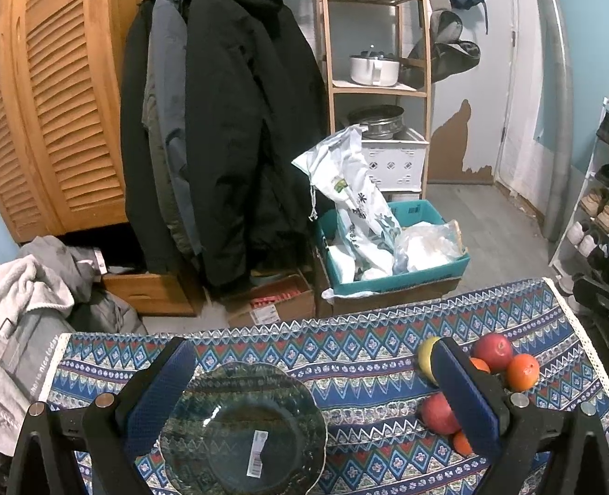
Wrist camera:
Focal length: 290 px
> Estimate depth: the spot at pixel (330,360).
About 16.6 in
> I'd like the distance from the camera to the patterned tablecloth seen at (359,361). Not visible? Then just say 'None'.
About 16.9 in
